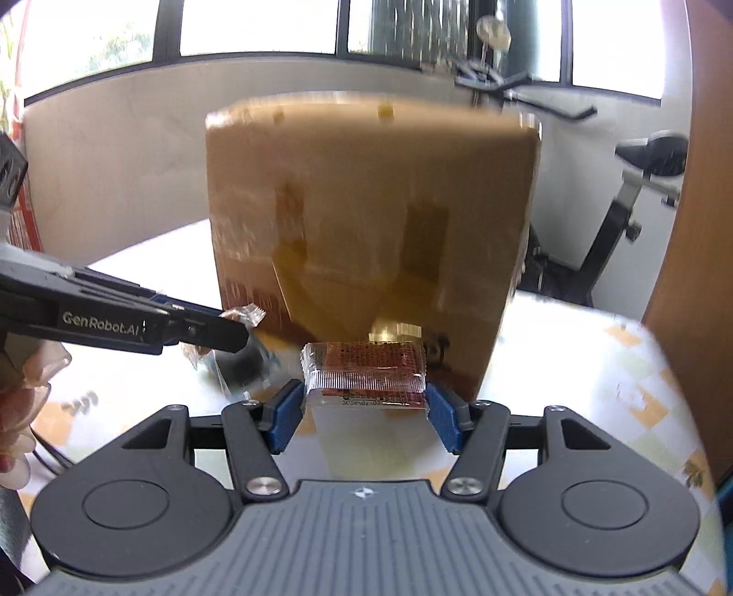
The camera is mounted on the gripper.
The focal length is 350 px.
If the camera faces along -z, as in OpenGL, which would have the larger z coordinate, the dark round snack or the flat reddish-brown snack packet at 367,373? Format: JSON
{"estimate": "the flat reddish-brown snack packet"}

By the rule that equal-sized things look smaller with distance, which of two equal-sized objects at these positions would seem largest, the dark round snack or the flat reddish-brown snack packet at 367,373? Format: JSON
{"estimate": "the flat reddish-brown snack packet"}

If the dark round snack were shoved to the right across the picture, would it head toward the middle or the edge? Format: JSON
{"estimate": "the middle"}

If you stood in front of the camera looking at it, would the dark round snack be on your left? Format: JSON
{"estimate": "no"}

